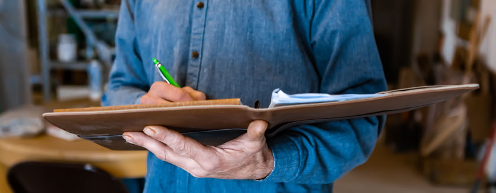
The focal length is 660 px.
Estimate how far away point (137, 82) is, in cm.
98.3
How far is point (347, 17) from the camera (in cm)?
84.9
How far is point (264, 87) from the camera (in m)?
0.884
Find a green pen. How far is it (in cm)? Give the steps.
Location: (164, 73)
Endpoints: (153, 59), (179, 87)
Size in pixels = sqrt((179 - 153)**2 + (87 - 59)**2) = 38 px
True size ~ 4.8 cm
Depth = focal length * true size / size in pixels = 660 * 4.8 / 38 = 83.4 cm
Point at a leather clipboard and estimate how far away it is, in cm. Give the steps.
Location: (235, 116)
Endpoints: (46, 119), (478, 87)
Size in pixels = sqrt((478 - 46)**2 + (119 - 87)**2) = 433 px
True size ~ 45.2 cm
Depth = focal length * true size / size in pixels = 660 * 45.2 / 433 = 68.9 cm
